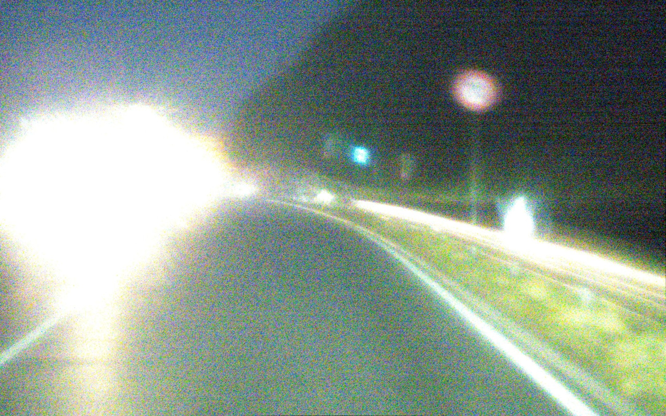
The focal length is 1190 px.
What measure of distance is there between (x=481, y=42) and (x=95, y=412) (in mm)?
12517

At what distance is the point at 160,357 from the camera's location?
10483mm

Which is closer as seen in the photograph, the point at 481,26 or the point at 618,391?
the point at 618,391

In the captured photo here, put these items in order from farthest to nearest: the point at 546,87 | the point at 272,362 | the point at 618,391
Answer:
the point at 546,87 → the point at 272,362 → the point at 618,391

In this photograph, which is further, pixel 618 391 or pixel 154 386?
pixel 154 386

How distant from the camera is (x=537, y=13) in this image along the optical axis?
18872 millimetres

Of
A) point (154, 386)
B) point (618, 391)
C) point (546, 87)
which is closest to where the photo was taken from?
point (618, 391)

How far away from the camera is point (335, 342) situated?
11.5 metres

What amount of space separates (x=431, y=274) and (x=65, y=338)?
8999mm

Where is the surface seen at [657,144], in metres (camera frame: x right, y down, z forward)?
(6.79, -1.23, 24.71)

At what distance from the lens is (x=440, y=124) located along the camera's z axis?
756 inches

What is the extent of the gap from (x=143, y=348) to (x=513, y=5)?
1038 centimetres

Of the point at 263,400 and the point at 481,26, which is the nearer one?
the point at 263,400

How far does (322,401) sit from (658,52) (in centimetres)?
1627

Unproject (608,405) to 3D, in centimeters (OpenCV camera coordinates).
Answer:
(185, 134, 794)

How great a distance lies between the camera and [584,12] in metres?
21.5

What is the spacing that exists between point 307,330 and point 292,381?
2942 mm

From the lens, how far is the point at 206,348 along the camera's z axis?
1094 centimetres

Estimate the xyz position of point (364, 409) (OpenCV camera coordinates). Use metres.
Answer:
(0.23, 1.38, 8.04)

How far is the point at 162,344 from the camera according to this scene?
11.0m

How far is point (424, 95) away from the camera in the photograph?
19.2m

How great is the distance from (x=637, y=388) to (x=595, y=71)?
12.8m

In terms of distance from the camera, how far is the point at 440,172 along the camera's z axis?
19.2m
